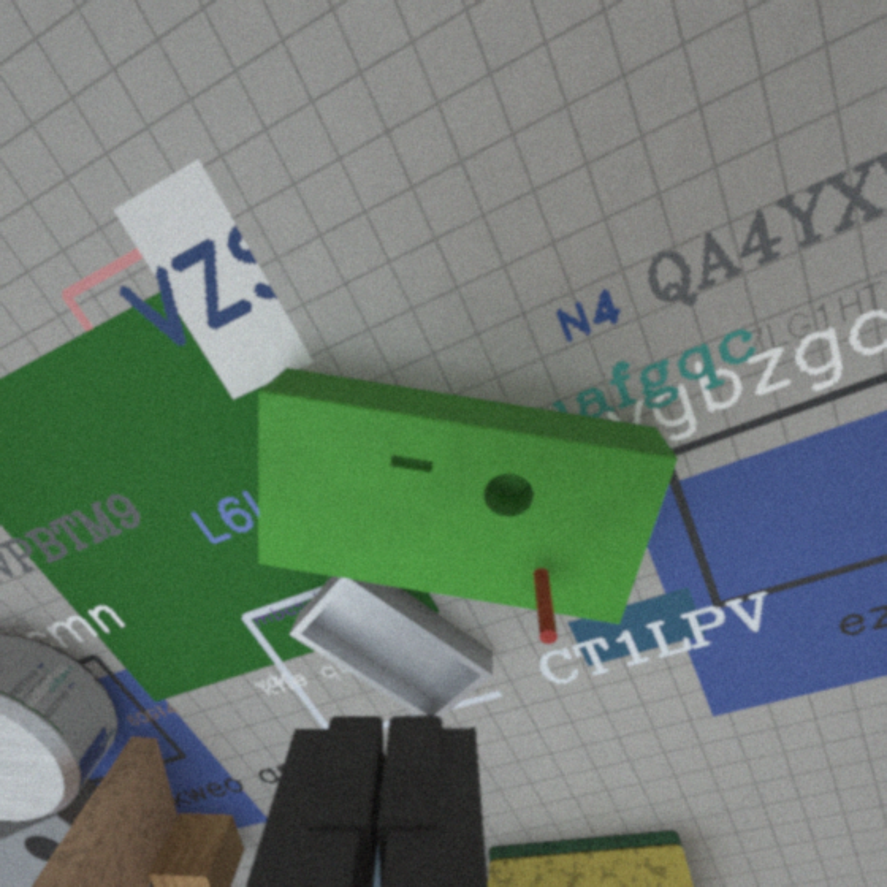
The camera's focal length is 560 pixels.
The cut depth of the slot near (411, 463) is 0.4 cm.
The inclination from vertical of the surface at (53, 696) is 0°.
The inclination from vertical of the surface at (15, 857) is 90°.
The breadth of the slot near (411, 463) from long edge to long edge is 0.4 cm.
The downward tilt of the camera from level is 65°.
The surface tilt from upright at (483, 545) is 90°.
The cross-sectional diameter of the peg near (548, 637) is 0.5 cm.
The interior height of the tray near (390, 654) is 1.0 cm.
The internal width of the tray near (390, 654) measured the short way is 3.3 cm.
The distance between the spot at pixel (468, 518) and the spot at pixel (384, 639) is 8.5 cm.
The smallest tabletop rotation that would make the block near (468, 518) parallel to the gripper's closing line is 8°.
